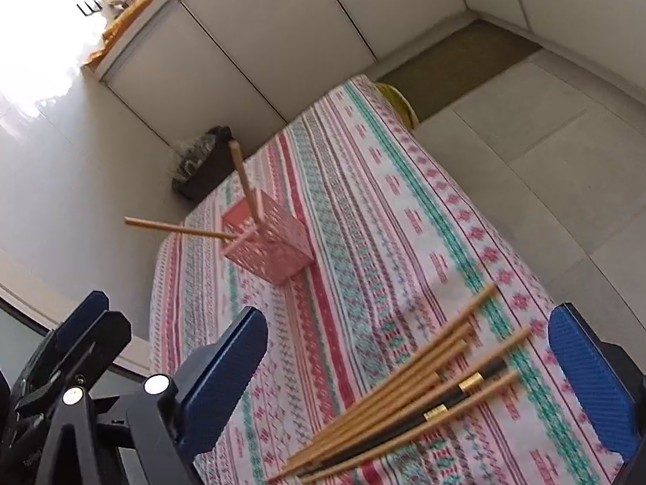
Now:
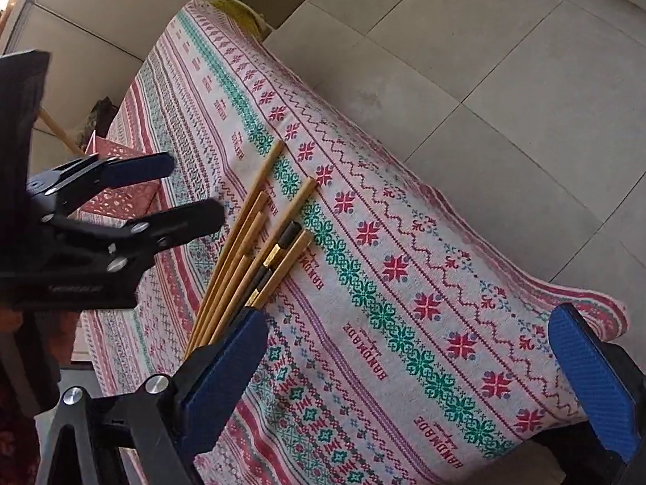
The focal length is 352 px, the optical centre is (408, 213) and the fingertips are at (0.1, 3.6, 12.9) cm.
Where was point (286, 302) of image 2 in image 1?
[474, 423]
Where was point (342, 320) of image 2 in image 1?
[530, 446]
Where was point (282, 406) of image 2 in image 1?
out of view
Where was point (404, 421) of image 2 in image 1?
out of view
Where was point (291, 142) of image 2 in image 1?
[504, 287]
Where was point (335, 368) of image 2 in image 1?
[511, 481]
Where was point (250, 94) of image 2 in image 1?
[456, 222]
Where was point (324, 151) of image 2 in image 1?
[539, 307]
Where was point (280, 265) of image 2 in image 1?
[480, 393]
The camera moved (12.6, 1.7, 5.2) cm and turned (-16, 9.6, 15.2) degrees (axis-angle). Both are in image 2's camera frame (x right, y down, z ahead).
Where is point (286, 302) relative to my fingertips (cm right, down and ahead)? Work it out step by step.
Match in image 1: (474, 423)
Lens distortion: too large to triangulate
Depth ≈ 22.8 cm
Right of the camera ≈ -8.4 cm
Down from the camera ≈ 6.2 cm
From the fingertips = (right, down, depth) − fingertips = (-8.4, 6.2, 22.8) − (0.1, 3.6, 12.9) = (-8.5, 2.6, 9.9) cm
Would the fingertips close on that exact spot? no
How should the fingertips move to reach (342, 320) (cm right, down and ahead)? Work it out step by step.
Match in image 1: (530, 446)
Lens distortion: too large to triangulate
Depth ≈ 20.5 cm
Right of the camera ≈ -4.0 cm
Down from the camera ≈ 6.5 cm
From the fingertips = (right, down, depth) − fingertips = (-4.0, 6.5, 20.5) − (0.1, 3.6, 12.9) = (-4.1, 2.9, 7.6) cm
Would the fingertips close on that exact spot? no
